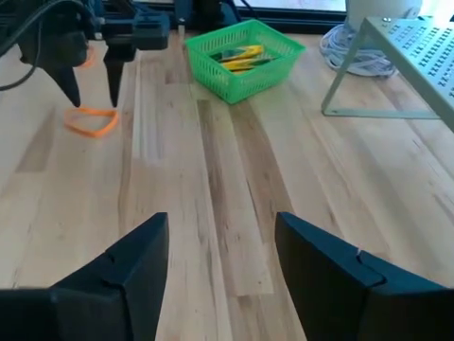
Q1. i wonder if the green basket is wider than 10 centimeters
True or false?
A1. true

